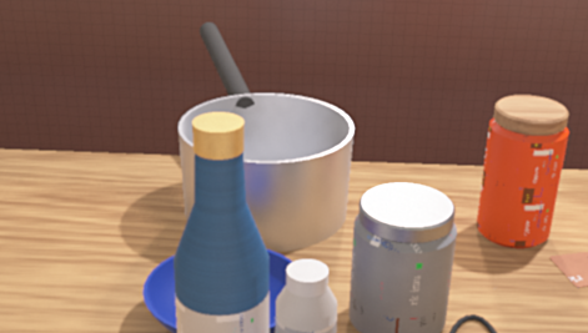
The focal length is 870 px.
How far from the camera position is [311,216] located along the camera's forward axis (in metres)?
0.81

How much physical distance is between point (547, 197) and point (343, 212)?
0.20 m

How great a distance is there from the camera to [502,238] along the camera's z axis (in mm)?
824

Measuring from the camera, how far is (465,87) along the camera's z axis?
1209 millimetres

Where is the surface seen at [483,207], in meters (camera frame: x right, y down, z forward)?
(0.184, 0.040, 0.833)

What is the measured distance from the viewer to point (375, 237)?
0.66m

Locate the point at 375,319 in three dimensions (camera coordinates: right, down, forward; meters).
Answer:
(0.064, 0.121, 0.679)

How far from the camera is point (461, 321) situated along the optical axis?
28.12 inches

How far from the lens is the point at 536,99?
81.9 cm

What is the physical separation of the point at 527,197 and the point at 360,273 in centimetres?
21.3

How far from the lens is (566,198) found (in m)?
0.93

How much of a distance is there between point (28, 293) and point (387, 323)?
0.31m

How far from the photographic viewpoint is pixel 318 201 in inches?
31.90
